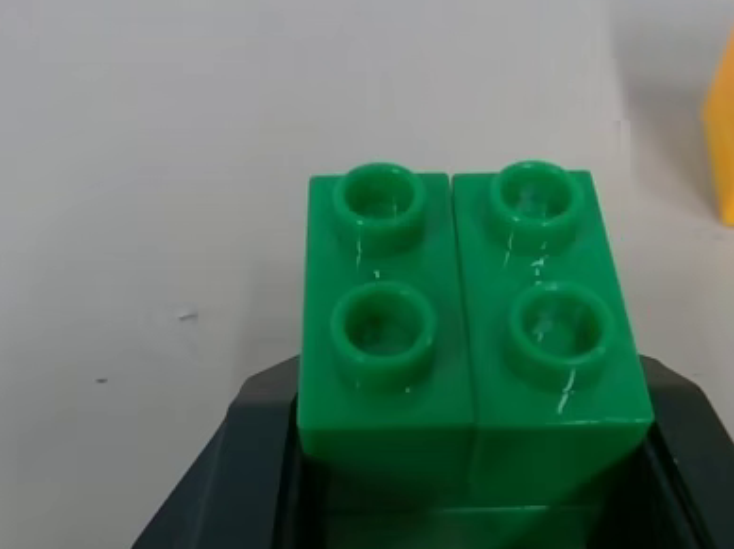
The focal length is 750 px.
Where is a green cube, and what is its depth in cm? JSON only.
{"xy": [557, 378], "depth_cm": 6.8}
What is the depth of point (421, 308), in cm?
7.1
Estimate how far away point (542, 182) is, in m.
0.084
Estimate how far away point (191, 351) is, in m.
0.112
